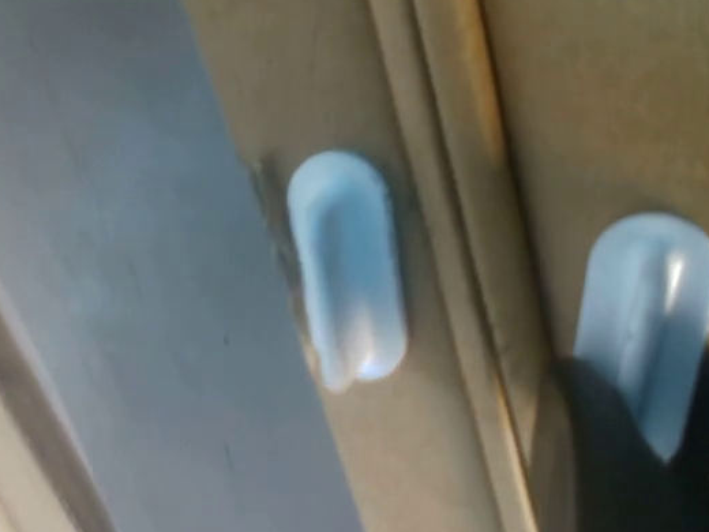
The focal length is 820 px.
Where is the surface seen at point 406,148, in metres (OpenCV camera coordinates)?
(0.007, -0.015, 0.105)

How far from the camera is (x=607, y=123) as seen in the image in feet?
0.321

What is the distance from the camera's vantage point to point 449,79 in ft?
0.322

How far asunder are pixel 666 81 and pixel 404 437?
0.213 ft

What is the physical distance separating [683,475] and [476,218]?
3.8cm

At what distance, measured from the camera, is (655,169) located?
9.9 centimetres

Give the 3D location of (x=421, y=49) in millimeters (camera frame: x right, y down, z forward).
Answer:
(8, -25, 98)

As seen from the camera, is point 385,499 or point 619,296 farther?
point 385,499

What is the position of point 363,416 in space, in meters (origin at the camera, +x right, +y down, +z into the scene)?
(0.001, 0.024, 0.129)

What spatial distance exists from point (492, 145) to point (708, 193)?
0.99 inches

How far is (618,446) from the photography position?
0.089 metres

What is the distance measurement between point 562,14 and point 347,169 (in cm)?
3.2

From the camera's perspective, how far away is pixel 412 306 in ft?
0.384

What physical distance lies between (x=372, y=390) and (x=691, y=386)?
45mm

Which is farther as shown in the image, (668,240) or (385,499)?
(385,499)

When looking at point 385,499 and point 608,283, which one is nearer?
point 608,283

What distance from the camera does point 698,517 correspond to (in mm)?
76

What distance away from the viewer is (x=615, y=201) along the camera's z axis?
102 mm

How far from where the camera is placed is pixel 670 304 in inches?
3.87

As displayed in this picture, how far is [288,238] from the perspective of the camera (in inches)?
4.62

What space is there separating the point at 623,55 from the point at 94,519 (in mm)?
154
